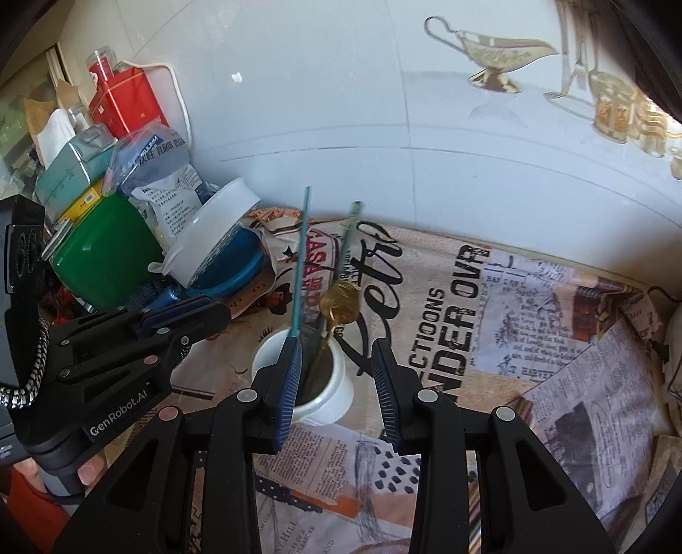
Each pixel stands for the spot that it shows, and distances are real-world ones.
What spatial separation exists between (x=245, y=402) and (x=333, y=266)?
1.148ft

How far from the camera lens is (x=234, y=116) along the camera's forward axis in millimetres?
321

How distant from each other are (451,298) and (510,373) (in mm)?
130

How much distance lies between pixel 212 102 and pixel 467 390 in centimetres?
53.0

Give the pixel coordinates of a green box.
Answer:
(102, 256)

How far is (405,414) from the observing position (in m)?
0.072

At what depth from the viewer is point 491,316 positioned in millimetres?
299

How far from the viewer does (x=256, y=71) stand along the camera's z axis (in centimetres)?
25.0

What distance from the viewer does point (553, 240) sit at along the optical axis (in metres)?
0.260

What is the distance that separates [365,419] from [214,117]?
1.570 feet

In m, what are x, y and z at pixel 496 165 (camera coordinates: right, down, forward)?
(0.186, -0.132, 0.236)

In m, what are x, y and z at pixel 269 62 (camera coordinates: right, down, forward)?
(-0.079, -0.272, 0.235)

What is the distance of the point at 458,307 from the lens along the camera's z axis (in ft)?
1.057

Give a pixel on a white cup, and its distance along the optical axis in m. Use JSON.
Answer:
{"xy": [337, 379], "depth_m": 0.211}

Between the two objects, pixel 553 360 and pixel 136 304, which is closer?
pixel 553 360

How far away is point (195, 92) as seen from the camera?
29.6 cm

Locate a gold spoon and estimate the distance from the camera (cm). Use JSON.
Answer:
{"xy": [341, 298], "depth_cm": 20.2}

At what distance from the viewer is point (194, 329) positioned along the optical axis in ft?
0.425

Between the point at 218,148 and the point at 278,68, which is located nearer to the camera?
the point at 278,68

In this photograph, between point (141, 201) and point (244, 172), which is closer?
point (141, 201)

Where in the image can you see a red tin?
(124,102)
